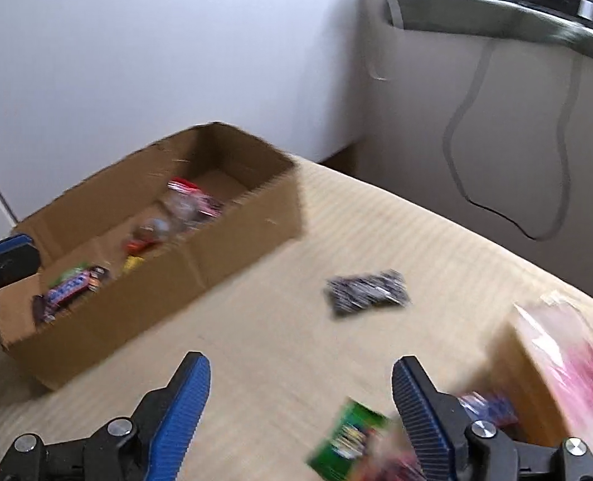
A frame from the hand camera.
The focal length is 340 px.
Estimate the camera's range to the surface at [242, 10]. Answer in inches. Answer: Maybe 14.9 inches.
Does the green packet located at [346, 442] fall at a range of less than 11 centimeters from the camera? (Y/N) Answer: N
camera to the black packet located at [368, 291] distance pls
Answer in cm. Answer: Roughly 22.8 centimeters.
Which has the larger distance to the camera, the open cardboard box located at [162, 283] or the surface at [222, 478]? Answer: The open cardboard box located at [162, 283], I'd say.
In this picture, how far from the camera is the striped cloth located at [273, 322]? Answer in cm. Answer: That's 22.8 centimeters.
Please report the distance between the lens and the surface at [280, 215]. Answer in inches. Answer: I'd estimate 10.1 inches.
